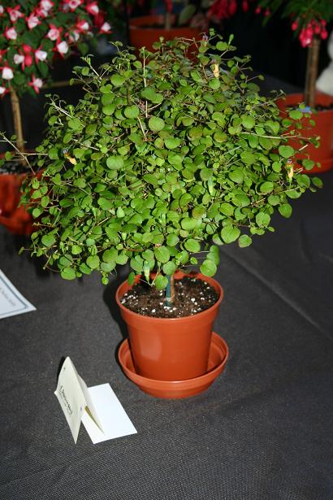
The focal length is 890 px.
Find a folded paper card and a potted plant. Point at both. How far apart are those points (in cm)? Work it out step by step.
Folded paper card: pixel (91, 406), depth ≈ 105.4 cm
Potted plant: pixel (164, 193), depth ≈ 97.5 cm
Difference across the image ≈ 26.1 cm
Depth difference = 105.4 - 97.5 = 7.9 cm
Straight-line distance = √(difference across the image² + depth difference²) = √(26.1² + 7.9²) = 27.3 cm
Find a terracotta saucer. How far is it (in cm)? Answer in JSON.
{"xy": [177, 384], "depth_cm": 110.3}
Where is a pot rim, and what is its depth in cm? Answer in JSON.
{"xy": [172, 319], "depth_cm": 105.9}
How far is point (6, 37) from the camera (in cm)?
149.7
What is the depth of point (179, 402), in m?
1.12
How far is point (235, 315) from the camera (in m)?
1.31
